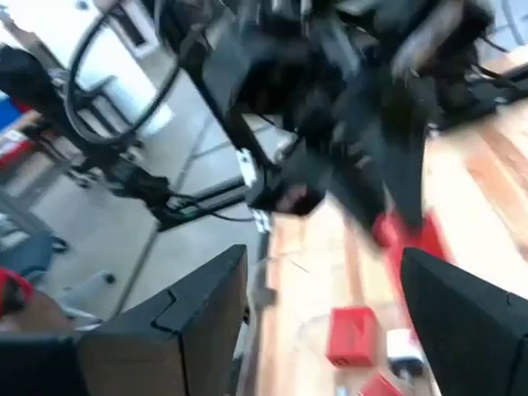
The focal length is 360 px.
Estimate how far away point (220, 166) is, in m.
3.081
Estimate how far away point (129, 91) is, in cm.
422.8
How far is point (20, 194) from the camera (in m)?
3.445
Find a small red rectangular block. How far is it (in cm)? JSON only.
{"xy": [353, 319], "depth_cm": 38.2}
